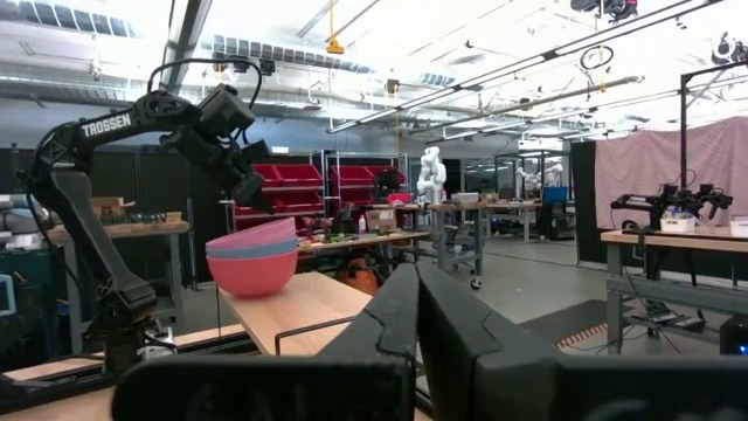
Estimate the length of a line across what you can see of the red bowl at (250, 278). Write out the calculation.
Real size ≈ 12.9 cm
Edge pixels: (213, 278), (293, 272)
Apparent size = sqrt((293 - 213)^2 + (278 - 272)^2) = 80 px
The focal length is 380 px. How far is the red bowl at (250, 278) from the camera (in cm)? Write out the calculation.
Depth = focal length * real size / apparent size = 380 * 12.9 / 80 = 61.3 cm
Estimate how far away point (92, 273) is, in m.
0.641
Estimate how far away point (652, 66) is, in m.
4.470
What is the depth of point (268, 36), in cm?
380.3
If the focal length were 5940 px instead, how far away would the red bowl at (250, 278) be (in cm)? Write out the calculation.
Depth = focal length * real size / apparent size = 5940 * 12.9 / 80 = 957.8 cm
